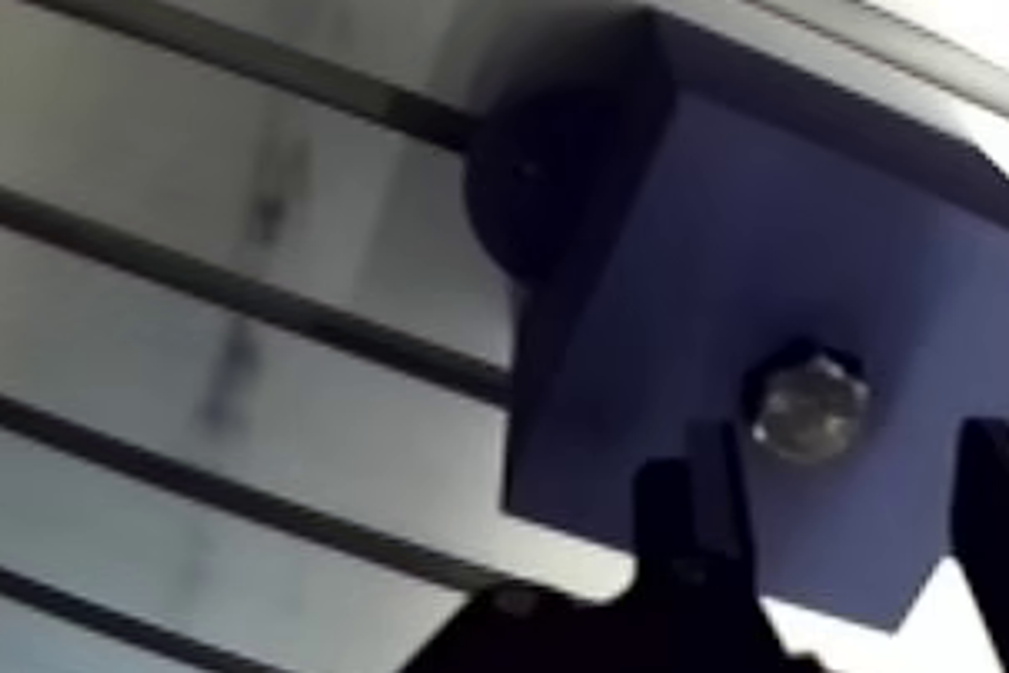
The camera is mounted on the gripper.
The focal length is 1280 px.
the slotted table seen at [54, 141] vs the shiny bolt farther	the slotted table
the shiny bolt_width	19 mm
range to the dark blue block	190 mm
